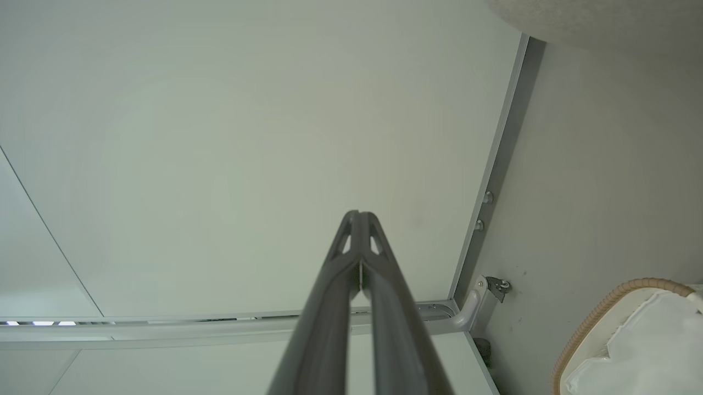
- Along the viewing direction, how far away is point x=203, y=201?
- About 675 mm.
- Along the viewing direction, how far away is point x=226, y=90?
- About 562 mm.
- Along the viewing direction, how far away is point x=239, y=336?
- About 800 mm.
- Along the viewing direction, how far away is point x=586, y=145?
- About 498 mm.
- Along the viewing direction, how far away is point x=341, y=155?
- About 655 mm.
